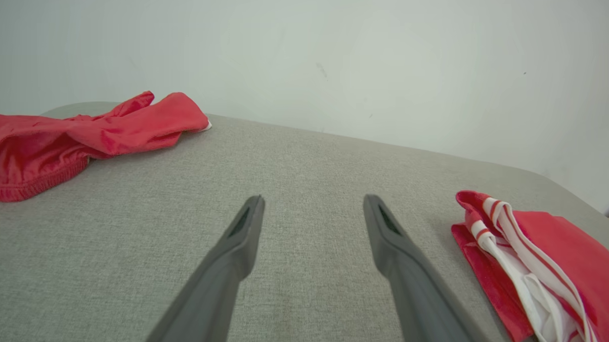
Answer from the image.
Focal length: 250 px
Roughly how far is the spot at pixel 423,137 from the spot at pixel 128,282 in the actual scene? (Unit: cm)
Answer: 75.3
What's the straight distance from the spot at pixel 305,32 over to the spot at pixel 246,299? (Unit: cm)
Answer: 55.4
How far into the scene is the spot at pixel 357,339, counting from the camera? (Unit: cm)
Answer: 16.8
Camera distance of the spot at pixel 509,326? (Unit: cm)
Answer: 19.3
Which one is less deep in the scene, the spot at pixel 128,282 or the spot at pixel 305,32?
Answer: spot at pixel 128,282
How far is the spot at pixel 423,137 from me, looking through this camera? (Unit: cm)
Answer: 72.8
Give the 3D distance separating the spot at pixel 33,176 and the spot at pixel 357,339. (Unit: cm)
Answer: 28.4
